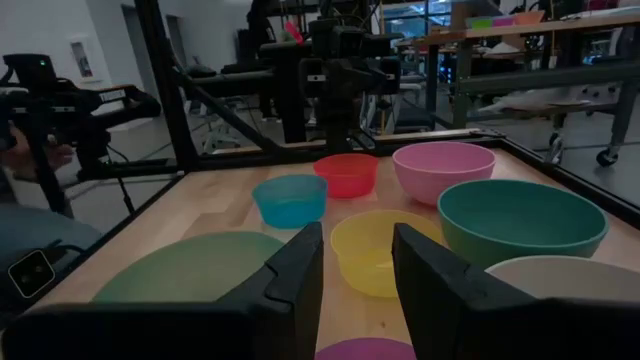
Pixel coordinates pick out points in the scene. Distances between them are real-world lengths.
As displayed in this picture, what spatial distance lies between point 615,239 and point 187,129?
77.2cm

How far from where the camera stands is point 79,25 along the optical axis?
3.565m

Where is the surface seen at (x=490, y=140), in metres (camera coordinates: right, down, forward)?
(0.384, -0.093, 0.739)

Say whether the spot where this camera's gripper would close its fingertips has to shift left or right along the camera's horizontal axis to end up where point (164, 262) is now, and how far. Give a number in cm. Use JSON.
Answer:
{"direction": "left", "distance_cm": 16.8}

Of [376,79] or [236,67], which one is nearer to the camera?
[376,79]

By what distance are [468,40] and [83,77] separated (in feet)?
13.287

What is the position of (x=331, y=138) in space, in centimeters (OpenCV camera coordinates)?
(2.1, -9.7, 74.1)

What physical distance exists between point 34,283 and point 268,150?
1.587 feet

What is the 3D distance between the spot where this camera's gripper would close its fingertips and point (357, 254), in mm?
294

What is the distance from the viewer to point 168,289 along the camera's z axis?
12.34 inches

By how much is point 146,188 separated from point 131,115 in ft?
0.659

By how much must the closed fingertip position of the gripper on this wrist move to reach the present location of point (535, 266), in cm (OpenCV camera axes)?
(16.4, 5.1, 15.4)

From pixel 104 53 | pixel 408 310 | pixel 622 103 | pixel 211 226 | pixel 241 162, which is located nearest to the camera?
pixel 408 310

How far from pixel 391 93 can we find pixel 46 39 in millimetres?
4418

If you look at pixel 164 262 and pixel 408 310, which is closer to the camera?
pixel 408 310

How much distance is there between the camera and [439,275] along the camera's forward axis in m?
0.069

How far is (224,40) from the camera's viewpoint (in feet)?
14.741

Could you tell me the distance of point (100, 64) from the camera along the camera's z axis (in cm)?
374.0

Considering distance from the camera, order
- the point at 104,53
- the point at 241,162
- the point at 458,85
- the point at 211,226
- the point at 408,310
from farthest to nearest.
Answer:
the point at 104,53
the point at 458,85
the point at 241,162
the point at 211,226
the point at 408,310

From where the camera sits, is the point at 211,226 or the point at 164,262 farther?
the point at 211,226

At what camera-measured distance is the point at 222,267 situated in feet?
1.131

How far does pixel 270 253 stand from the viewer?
328 millimetres

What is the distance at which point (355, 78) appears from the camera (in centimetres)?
51.9

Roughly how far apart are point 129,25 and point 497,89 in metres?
4.412

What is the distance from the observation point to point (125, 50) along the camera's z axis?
13.413ft

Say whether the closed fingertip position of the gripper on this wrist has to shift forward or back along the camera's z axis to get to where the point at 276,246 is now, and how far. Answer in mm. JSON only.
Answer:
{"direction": "forward", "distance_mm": 213}

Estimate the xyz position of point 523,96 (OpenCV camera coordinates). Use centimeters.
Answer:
(177.9, -75.1, 285.3)
